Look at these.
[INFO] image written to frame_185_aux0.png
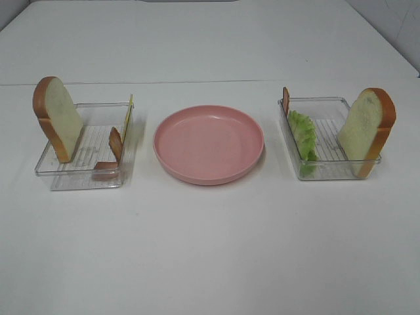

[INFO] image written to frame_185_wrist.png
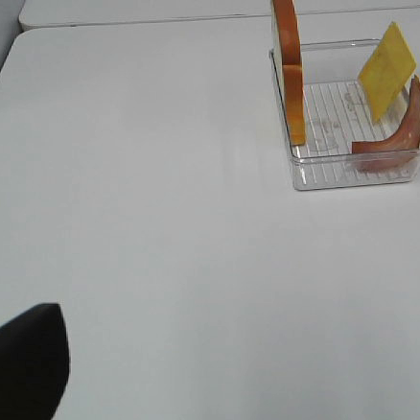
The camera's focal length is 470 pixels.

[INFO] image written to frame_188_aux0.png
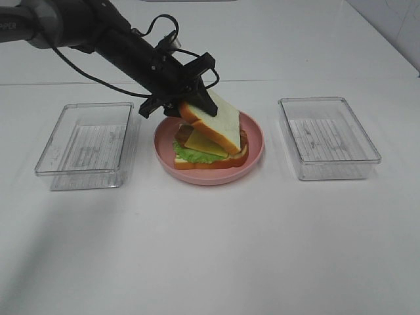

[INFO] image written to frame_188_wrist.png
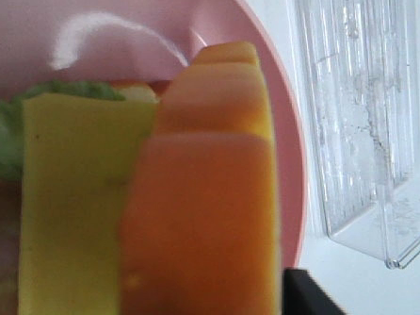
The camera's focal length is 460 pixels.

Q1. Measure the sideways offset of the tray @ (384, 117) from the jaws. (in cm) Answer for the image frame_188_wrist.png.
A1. 11.3 cm to the right

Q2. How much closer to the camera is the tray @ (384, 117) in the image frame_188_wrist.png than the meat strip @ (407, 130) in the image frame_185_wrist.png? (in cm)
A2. 13.3 cm

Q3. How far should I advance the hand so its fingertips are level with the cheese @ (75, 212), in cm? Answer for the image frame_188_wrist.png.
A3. approximately 2.9 cm

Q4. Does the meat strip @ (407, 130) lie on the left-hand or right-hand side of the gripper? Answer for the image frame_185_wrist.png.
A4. right

